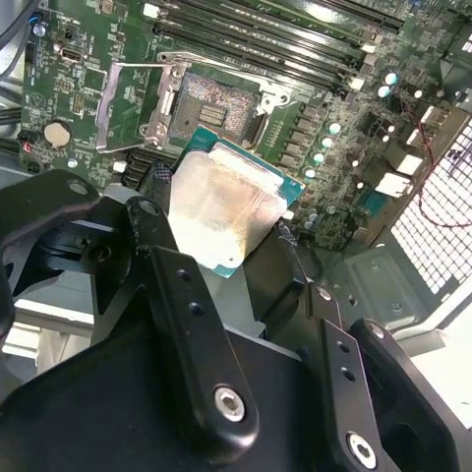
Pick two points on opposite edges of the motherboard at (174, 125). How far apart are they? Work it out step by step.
Real size ~ 32.3 cm
Edge pixels: (23, 125), (450, 125)
Size in pixels = 450 - 23 = 427 px
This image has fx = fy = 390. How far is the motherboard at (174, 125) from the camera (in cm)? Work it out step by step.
Depth = focal length * real size / size in pixels = 390 * 32.3 / 427 = 29.5 cm
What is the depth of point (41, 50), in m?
0.28
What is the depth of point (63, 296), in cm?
22.6
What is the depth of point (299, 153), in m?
0.32
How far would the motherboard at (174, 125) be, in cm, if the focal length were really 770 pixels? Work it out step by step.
Depth = focal length * real size / size in pixels = 770 * 32.3 / 427 = 58.2 cm
